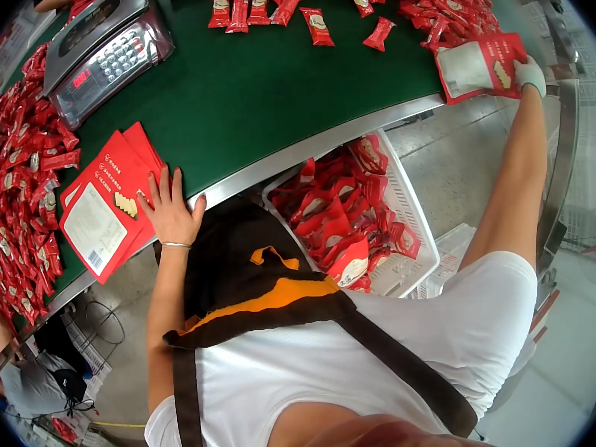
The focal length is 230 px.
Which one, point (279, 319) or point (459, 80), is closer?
point (279, 319)

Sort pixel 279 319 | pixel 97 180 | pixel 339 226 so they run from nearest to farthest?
pixel 279 319
pixel 97 180
pixel 339 226

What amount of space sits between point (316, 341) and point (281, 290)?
0.293 feet

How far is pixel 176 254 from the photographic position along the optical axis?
1.254 ft

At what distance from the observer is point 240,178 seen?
1.396 feet

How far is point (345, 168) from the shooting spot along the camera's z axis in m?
0.90

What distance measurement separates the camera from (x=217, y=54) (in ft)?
1.20

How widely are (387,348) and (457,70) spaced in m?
0.63

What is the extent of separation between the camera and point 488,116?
1205 mm

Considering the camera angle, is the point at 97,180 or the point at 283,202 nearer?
the point at 97,180

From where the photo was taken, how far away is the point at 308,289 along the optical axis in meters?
0.26

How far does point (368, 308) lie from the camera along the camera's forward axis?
212mm

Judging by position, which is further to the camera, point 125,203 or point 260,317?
point 125,203

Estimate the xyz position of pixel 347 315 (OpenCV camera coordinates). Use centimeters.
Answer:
(4.9, 9.1, 21.0)

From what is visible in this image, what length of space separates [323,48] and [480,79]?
391 mm

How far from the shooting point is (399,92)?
0.51m

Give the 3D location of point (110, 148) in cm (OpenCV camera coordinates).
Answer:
(-39.9, -15.9, 34.6)

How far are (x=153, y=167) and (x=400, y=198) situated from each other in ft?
2.79

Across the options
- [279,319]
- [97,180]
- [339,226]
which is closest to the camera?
[279,319]

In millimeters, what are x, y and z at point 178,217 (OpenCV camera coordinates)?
(-220, -12, 381)

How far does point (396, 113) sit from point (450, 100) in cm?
19.6

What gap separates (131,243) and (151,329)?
189 millimetres

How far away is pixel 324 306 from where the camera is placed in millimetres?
229
